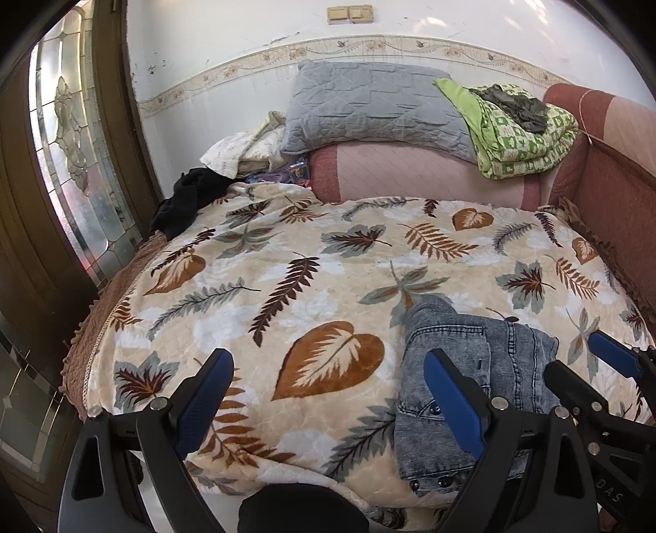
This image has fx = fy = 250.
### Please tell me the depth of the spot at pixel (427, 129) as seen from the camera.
581 millimeters.

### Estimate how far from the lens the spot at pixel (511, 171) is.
533 millimeters.

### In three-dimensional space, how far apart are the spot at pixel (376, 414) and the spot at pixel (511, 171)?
729 millimeters.

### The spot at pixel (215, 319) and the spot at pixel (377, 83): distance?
804 millimeters.

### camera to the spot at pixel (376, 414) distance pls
260 millimeters.

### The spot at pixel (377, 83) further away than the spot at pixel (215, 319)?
Yes.

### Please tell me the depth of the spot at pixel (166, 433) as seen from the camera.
57 millimeters.

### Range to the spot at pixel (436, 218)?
600 millimeters.

